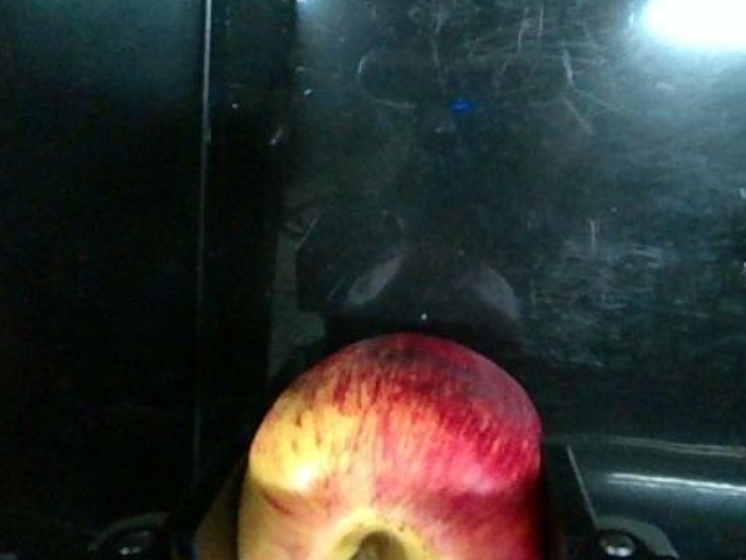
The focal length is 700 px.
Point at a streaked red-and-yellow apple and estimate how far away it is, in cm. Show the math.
Position in the image: (394, 491)
Opposite edges: (242, 496), (541, 496)
Size in the image = 541 - 242 = 299 px
True size: about 5.8 cm
Depth = focal length * true size / size in the image = 700 * 5.8 / 299 = 13.6 cm
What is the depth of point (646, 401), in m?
0.19
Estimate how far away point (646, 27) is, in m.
0.17
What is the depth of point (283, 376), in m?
0.20
